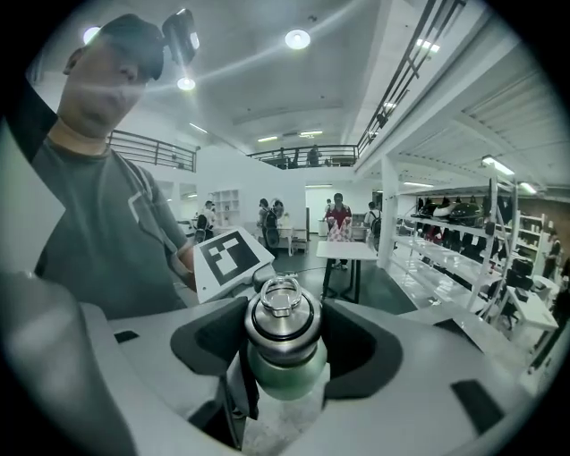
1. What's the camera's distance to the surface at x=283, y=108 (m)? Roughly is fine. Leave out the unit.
4.5
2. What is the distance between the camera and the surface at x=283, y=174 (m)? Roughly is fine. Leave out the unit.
3.9
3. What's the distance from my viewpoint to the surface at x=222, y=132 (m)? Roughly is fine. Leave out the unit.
5.7
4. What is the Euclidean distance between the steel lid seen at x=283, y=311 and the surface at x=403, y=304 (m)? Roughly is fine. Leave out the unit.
2.4
